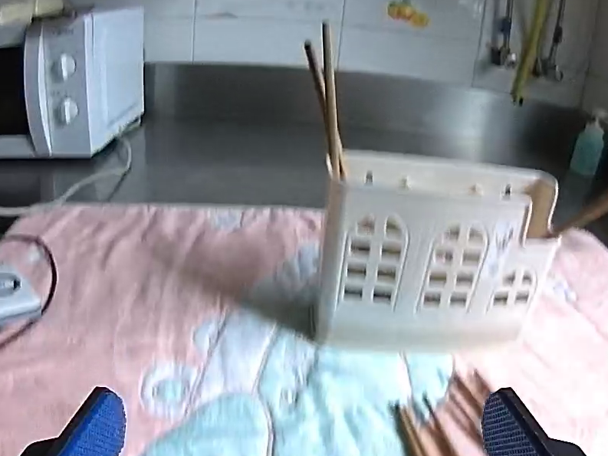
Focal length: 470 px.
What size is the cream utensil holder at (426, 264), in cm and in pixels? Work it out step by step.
Real size: about 15.5 cm
Edges: (431, 349), (447, 161)
Apparent size = sqrt((447 - 431)^2 + (349 - 161)^2) = 189 px
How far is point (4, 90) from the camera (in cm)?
65.1
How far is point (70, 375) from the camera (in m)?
0.319
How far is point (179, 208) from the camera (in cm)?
57.6
